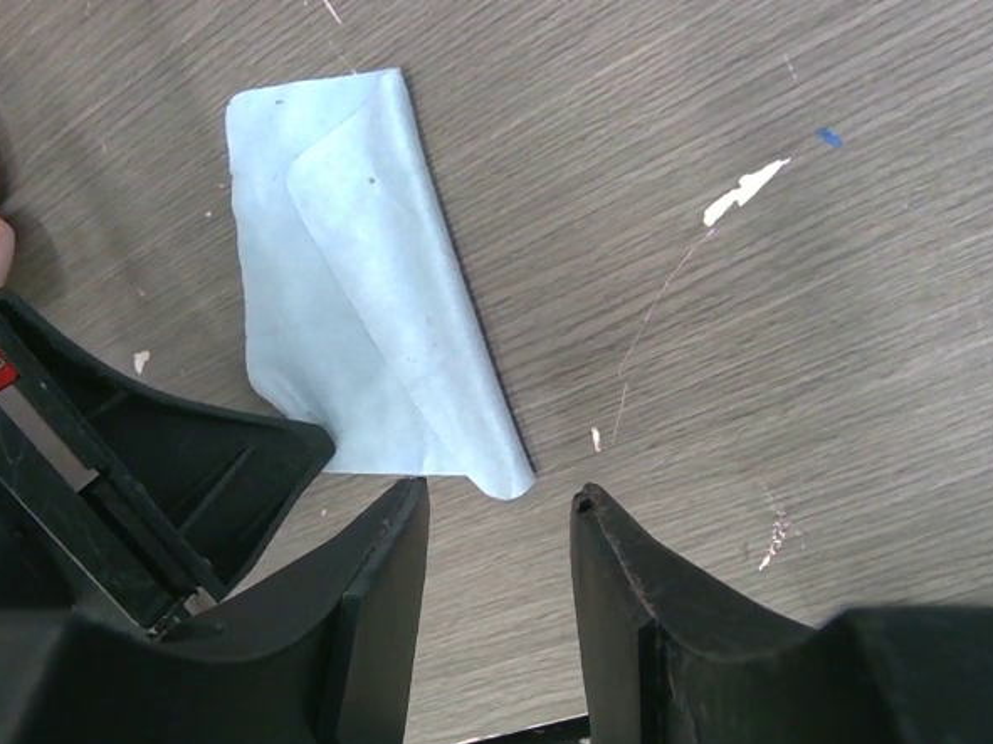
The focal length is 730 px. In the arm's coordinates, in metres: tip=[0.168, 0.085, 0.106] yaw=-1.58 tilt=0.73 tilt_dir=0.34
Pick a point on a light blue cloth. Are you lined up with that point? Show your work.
Light blue cloth: at (367, 351)
Going straight down, the gripper lands at: (586, 409)
Error right in the picture ~ -0.079 m
Error up in the picture ~ 0.016 m
Picture right, in the arm's axes = (cos(yaw), sin(yaw)) = (cos(-1.58), sin(-1.58)) = (-0.009, -1.000)
Picture up, in the arm's axes = (-sin(yaw), cos(yaw)) = (1.000, -0.009)
Move = error right * picture right + error up * picture up = -0.079 * (-0.009, -1.000) + 0.016 * (1.000, -0.009) = (0.017, 0.079) m
New position = tip + move = (0.168, 0.085) + (0.017, 0.079) = (0.185, 0.164) m
Distance to move = sqrt(0.017**2 + 0.079**2) = 0.081 m
Lined up (within 0.02 m)? 0.081 >= 0.02, so no
